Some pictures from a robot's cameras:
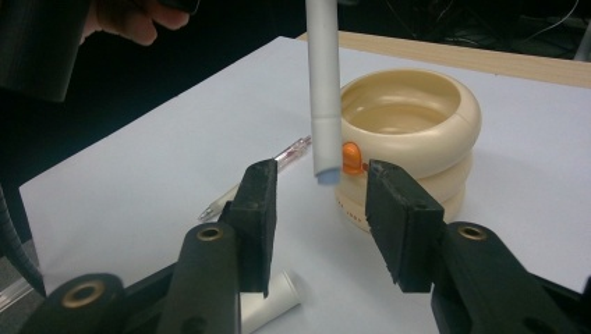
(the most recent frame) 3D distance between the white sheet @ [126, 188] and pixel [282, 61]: 31.3 centimetres
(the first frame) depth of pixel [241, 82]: 49.2 centimetres
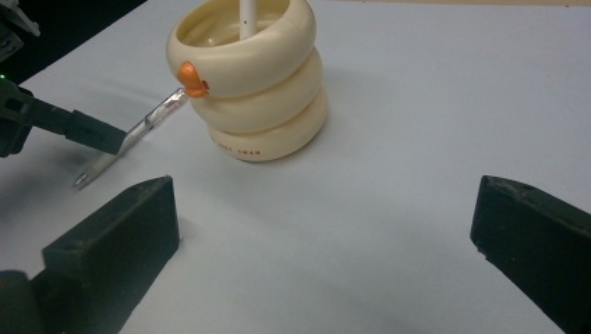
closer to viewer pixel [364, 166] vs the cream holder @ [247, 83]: the cream holder @ [247, 83]
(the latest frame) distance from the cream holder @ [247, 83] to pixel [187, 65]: 3.6 centimetres
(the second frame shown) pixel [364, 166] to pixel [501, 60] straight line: 16.0 centimetres
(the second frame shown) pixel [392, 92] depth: 26.2 centimetres
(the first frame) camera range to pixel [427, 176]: 18.2 centimetres
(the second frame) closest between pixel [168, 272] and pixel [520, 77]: pixel [168, 272]
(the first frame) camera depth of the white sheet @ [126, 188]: 35.6 centimetres
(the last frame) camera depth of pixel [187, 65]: 17.5 centimetres
